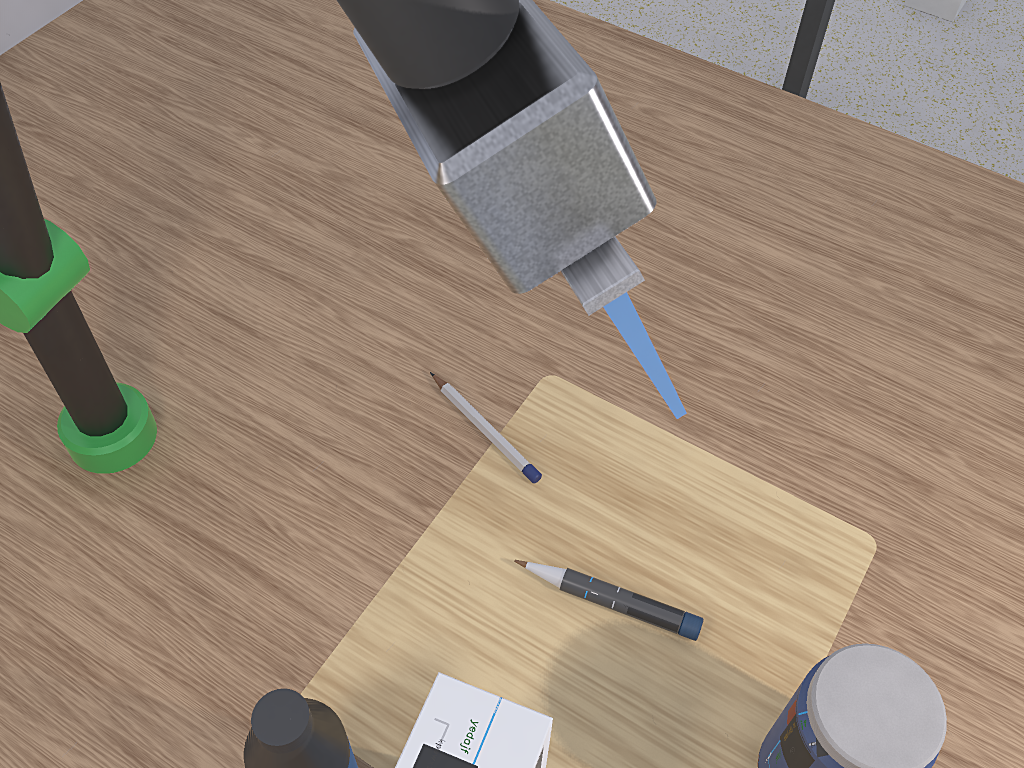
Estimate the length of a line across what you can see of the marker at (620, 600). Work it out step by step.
Physical span ≈ 14.3 cm
Edges: (514, 560), (700, 630)
Span in pixels = √((700 - 514)² + (630 - 560)²) = 199 px
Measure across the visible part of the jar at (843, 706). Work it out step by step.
Physical span ≈ 8.7 cm
Edges: (786, 706), (944, 706)
Span in pixels = 944 - 786 = 158 px
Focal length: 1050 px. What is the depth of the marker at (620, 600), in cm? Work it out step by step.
Distance from the camera = focal length · physical span / span in pixels = 1050 · 14.3 / 199 = 75.5 cm
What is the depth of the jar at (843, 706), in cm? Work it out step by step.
Distance from the camera = focal length · physical span / span in pixels = 1050 · 8.7 / 158 = 57.8 cm
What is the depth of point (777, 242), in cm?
99.0
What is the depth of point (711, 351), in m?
0.91
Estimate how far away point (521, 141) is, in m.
0.29
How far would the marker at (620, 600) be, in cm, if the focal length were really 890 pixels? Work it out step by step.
Distance from the camera = focal length · physical span / span in pixels = 890 · 14.3 / 199 = 64.0 cm
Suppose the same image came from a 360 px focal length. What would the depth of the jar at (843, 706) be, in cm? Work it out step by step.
Distance from the camera = focal length · physical span / span in pixels = 360 · 8.7 / 158 = 19.8 cm
